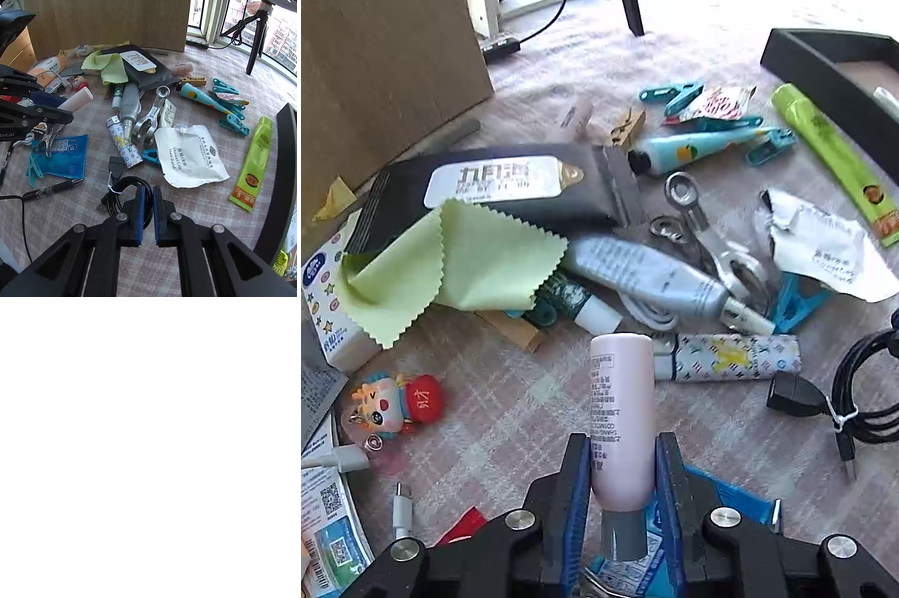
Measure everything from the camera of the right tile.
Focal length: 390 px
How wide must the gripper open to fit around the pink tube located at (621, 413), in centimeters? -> 1.9 centimeters
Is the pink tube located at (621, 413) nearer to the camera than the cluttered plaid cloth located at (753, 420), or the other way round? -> the pink tube
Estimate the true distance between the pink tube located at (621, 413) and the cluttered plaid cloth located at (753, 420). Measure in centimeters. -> 9.6 centimeters
